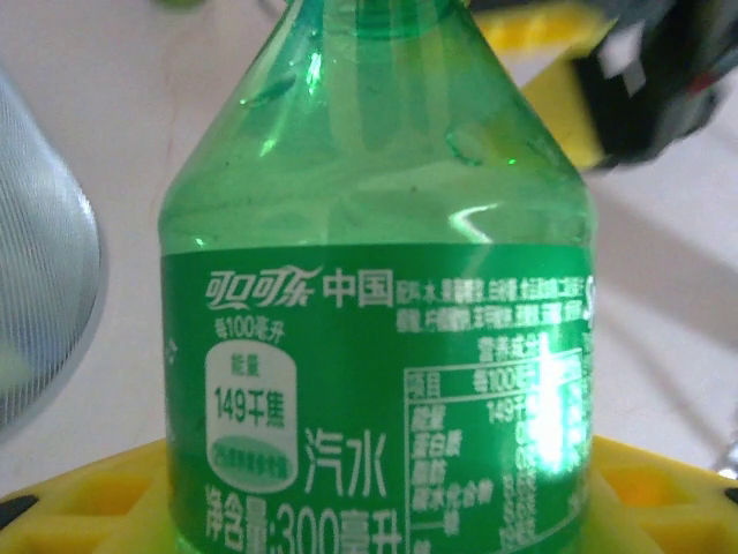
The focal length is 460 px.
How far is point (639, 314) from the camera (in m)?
0.316
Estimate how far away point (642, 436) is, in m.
0.284
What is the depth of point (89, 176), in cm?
28.3
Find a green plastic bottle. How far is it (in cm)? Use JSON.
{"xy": [377, 222], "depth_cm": 5.4}
